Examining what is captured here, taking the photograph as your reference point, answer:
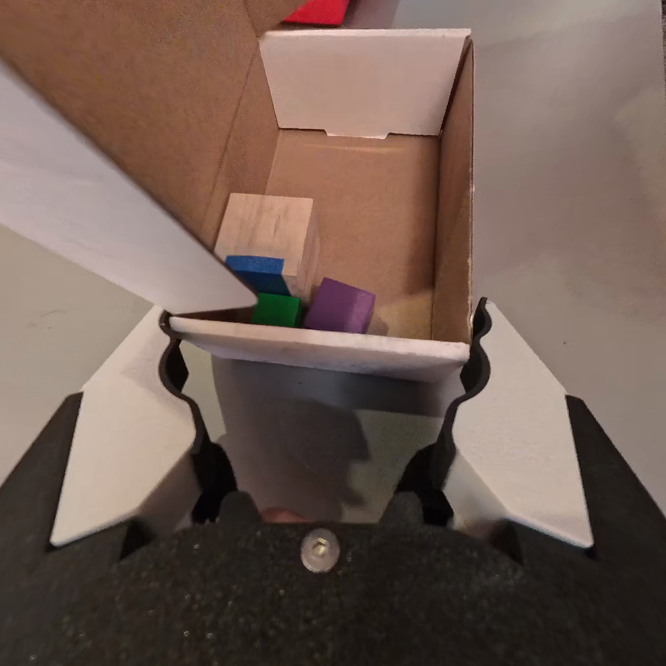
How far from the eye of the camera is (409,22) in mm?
228

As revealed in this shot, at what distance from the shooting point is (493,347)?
101 millimetres

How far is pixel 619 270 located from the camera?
0.534 feet

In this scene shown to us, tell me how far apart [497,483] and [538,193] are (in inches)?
6.96

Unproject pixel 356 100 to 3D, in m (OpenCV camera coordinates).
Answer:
(0.013, -0.129, 0.176)

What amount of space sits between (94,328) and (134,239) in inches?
5.50

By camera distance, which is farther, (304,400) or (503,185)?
(503,185)

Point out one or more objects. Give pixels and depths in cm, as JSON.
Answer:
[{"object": "pale grey table", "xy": [17, 317], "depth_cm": 18.0}, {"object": "green cube", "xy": [276, 308], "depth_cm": 14.0}, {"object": "mailer box", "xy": [454, 209], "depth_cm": 14.1}, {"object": "purple cube", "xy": [340, 304], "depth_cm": 13.9}, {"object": "blue cube", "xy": [260, 271], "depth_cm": 12.9}, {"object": "pale wooden block", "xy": [270, 226], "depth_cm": 13.6}]

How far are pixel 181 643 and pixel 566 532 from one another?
0.204ft

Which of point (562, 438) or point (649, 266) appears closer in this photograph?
point (562, 438)

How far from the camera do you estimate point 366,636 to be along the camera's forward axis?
42mm

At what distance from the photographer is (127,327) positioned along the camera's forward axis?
0.173 meters

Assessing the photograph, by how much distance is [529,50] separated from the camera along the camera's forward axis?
21.1cm

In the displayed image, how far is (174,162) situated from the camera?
0.350 feet

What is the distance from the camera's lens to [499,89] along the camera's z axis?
8.00 inches

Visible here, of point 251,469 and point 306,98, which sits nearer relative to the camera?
point 251,469

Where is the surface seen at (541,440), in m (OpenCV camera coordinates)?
(0.046, 0.024, 0.073)

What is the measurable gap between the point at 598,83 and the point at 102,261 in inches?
11.24
